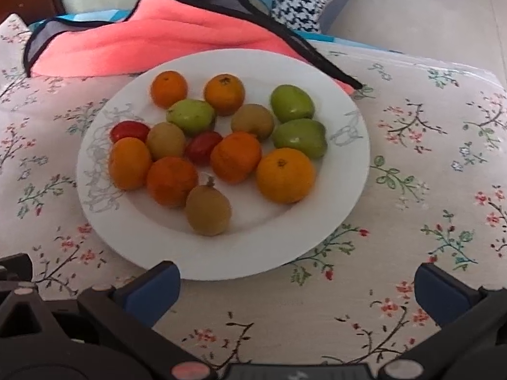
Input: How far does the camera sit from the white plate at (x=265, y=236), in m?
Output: 0.204
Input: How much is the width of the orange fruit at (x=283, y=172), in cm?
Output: 3.5
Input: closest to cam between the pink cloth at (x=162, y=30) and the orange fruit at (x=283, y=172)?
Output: orange fruit
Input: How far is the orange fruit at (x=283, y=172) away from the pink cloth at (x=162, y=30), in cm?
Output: 19.7
